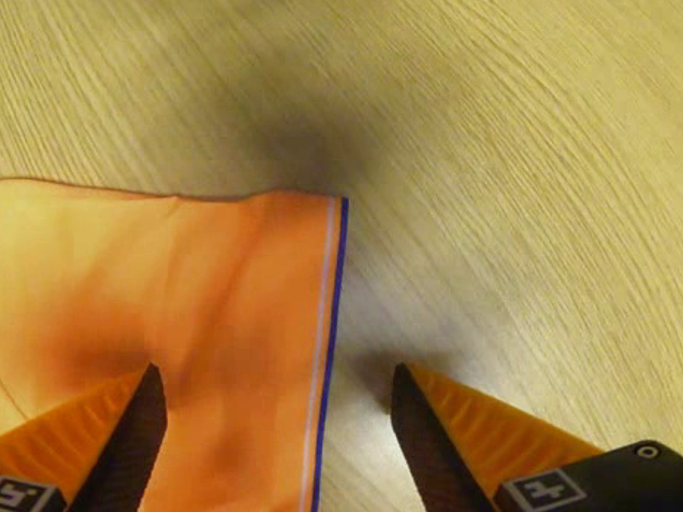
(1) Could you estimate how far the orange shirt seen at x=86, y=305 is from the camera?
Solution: approx. 13.9 centimetres
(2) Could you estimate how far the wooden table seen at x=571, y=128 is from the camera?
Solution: approx. 16.2 centimetres
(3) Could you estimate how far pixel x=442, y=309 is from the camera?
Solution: approx. 15.4 centimetres
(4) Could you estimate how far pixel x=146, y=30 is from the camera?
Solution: approx. 14.5 centimetres
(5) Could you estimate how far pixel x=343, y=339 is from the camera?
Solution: approx. 15.2 centimetres
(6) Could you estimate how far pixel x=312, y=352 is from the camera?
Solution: approx. 14.6 centimetres
